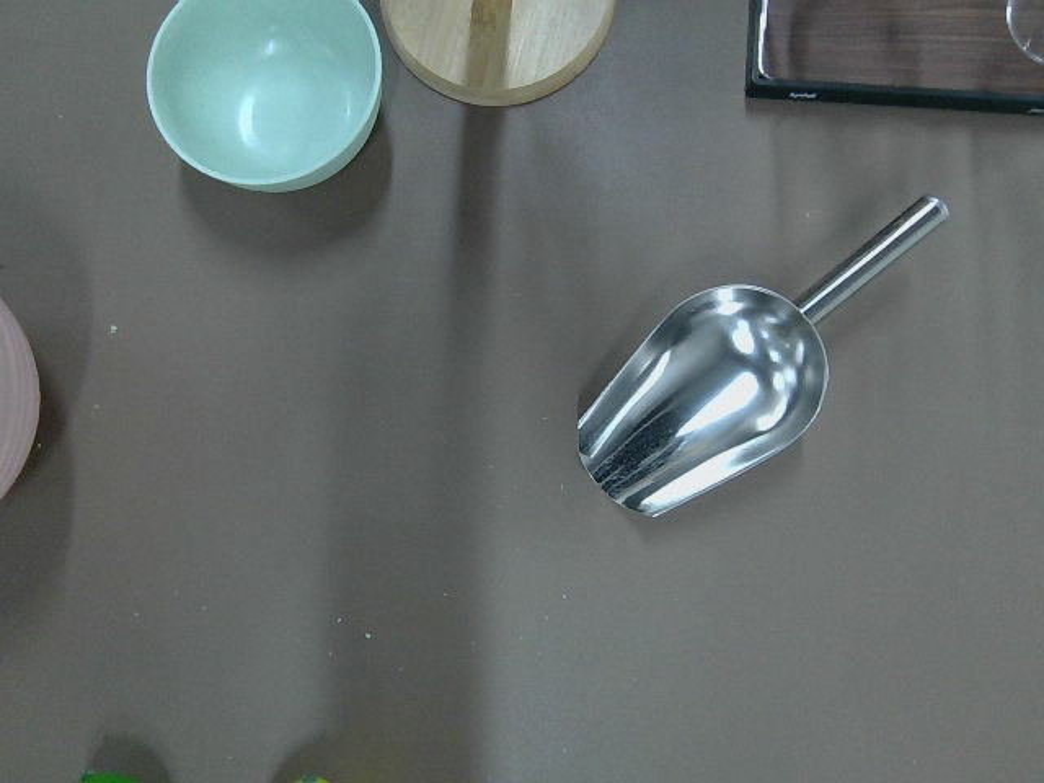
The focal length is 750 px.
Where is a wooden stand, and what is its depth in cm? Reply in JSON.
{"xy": [486, 53], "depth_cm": 47.3}
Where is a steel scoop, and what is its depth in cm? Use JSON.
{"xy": [723, 387], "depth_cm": 42.5}
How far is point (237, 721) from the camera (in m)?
0.441
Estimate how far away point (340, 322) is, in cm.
46.6
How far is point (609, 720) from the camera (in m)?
0.434
